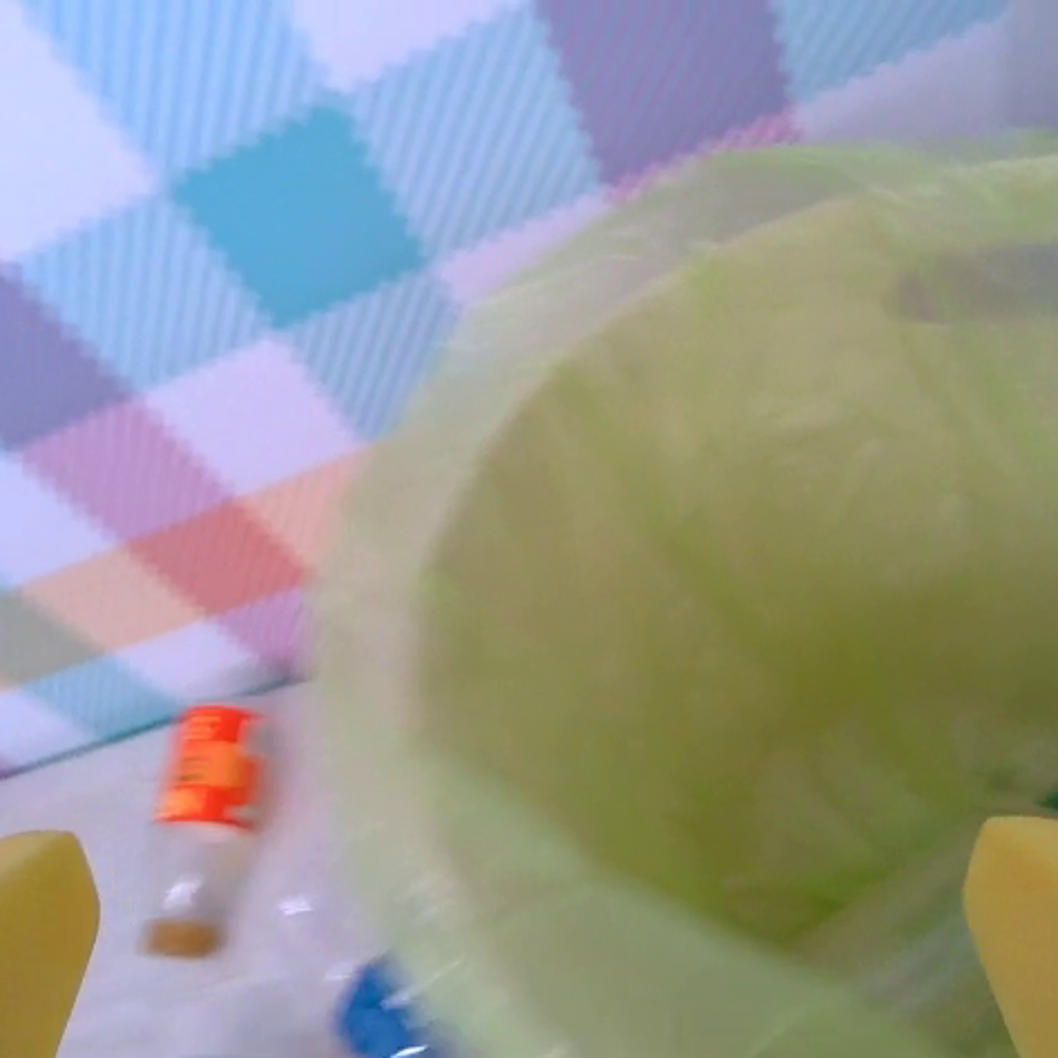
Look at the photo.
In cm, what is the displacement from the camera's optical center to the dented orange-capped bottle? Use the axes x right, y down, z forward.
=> [-18.7, 15.9, 54.7]
